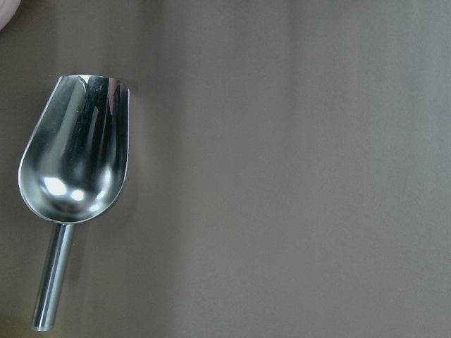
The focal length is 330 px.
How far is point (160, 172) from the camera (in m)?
0.331
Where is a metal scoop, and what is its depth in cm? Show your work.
Position in the image: (72, 168)
Edge pixels: (18, 180), (98, 214)
Size in the image = sqrt((98 - 18)**2 + (214 - 180)**2) = 87 px
Real size ~ 7.6 cm
Distance = focal length * real size / size in the image = 330 * 7.6 / 87 = 28.8 cm
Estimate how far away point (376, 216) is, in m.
0.326
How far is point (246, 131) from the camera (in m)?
0.327
